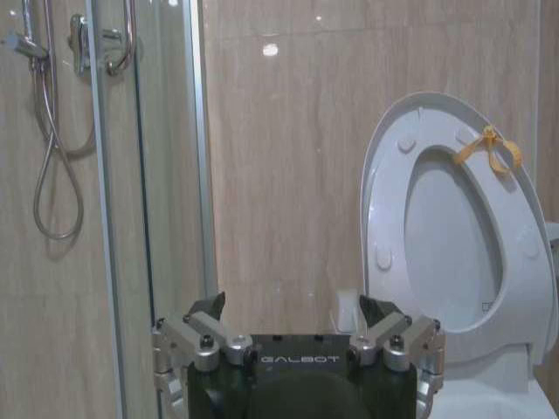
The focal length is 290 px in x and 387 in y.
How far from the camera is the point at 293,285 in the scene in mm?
954

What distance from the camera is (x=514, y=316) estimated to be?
572mm

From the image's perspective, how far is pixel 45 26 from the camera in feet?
2.89

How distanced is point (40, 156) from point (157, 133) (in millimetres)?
585

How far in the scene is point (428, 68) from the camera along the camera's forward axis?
2.980 feet

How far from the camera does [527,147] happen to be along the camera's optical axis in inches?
36.24

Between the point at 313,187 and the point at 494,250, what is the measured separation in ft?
1.66

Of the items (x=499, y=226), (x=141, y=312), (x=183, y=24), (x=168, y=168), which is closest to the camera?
(x=141, y=312)

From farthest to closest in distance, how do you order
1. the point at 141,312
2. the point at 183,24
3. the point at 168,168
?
the point at 183,24 > the point at 168,168 > the point at 141,312

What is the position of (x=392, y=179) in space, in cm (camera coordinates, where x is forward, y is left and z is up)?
(63.3, -24.7, 5.8)

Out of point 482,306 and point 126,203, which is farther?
point 482,306

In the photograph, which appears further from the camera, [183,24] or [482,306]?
[183,24]

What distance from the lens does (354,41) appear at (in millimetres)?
903

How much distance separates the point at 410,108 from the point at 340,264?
0.43m

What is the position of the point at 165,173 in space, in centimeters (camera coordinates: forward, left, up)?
(69.1, 28.8, 7.5)

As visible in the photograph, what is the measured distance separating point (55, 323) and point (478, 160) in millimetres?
1306

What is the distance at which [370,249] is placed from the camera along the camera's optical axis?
60.2 centimetres

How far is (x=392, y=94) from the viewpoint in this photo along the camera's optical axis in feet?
3.01

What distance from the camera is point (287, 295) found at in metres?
0.96

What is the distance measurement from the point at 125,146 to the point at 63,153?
57.6cm

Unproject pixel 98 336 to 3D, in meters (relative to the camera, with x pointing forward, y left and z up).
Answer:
(0.955, 0.629, -0.313)

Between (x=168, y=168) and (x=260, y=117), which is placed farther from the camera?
(x=260, y=117)

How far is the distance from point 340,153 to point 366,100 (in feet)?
0.50
